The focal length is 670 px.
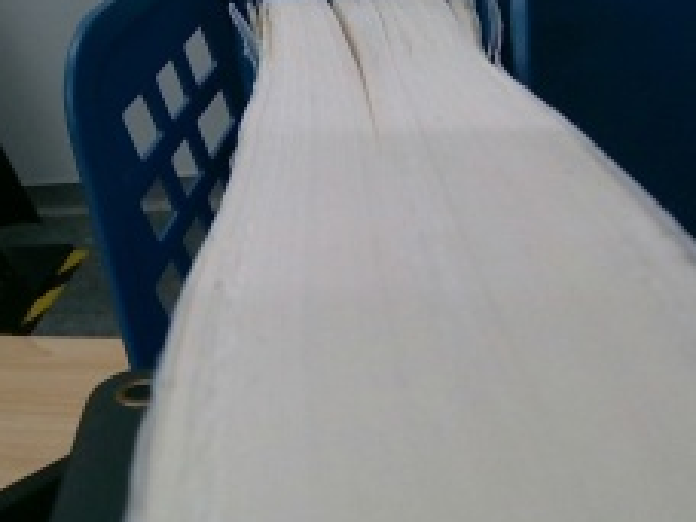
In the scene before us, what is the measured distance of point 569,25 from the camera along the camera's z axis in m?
0.18

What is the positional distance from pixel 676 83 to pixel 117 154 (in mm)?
148

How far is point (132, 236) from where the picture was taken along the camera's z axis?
14.3 centimetres

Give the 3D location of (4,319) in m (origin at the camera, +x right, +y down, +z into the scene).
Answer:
(-0.780, 0.132, 1.469)

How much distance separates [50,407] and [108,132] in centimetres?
35.1

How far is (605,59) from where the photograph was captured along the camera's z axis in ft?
0.60

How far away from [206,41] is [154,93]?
0.112 feet

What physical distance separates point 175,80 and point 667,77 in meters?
0.13

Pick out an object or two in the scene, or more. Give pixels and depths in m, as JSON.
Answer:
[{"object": "rack", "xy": [145, 135], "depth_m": 0.158}]

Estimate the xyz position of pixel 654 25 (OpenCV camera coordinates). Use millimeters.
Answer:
(80, -61, 174)

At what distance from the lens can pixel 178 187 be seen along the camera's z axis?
0.539 ft

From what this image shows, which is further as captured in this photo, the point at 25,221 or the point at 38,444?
the point at 25,221

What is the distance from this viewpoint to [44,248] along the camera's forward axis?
5.287ft

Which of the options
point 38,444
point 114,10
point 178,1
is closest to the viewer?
point 114,10

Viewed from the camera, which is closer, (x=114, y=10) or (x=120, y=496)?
(x=120, y=496)

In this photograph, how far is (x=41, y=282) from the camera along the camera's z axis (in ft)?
5.02

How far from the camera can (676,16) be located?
172 mm

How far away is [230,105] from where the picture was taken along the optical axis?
189 mm
